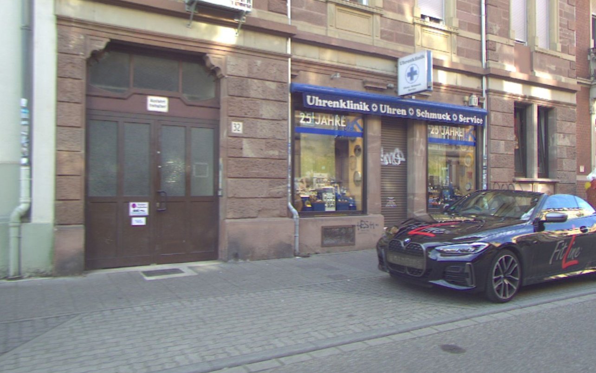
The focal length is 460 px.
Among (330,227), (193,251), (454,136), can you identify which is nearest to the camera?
(193,251)

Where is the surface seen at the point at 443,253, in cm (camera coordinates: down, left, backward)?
(80, -181, -582)

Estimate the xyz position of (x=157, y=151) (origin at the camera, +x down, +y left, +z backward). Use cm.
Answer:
(-57, 239, -765)

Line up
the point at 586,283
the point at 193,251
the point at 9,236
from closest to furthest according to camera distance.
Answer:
1. the point at 9,236
2. the point at 586,283
3. the point at 193,251

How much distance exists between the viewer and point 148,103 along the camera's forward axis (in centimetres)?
753

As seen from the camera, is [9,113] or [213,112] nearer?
[9,113]

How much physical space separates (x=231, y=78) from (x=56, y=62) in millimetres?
2803

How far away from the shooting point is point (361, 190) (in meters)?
9.94

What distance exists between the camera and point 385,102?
10003mm

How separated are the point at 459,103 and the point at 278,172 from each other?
5.33 m

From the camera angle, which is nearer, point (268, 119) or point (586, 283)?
point (586, 283)

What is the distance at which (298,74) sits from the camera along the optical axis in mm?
8992

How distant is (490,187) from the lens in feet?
39.2

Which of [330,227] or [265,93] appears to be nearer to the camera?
[265,93]

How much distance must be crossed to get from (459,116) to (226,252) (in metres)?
6.75

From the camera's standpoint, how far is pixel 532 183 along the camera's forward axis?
1298 cm

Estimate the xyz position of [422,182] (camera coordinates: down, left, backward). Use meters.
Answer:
(-0.10, -2.89, -10.84)

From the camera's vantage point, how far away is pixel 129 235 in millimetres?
7381

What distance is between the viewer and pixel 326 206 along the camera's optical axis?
9.68 metres

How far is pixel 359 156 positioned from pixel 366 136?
43cm

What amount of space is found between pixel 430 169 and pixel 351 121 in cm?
319

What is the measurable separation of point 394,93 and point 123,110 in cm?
577

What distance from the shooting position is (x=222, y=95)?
8008 mm
